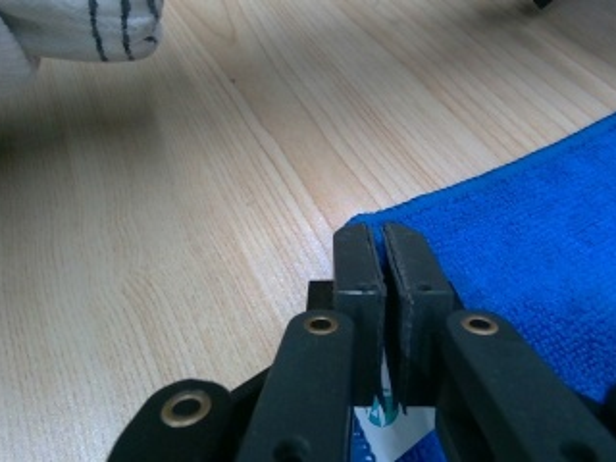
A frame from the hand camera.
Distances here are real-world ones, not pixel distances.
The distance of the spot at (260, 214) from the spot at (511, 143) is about 3.8 inches.
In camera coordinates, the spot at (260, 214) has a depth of 5.7 inches.
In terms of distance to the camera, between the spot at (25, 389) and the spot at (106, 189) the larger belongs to the spot at (106, 189).
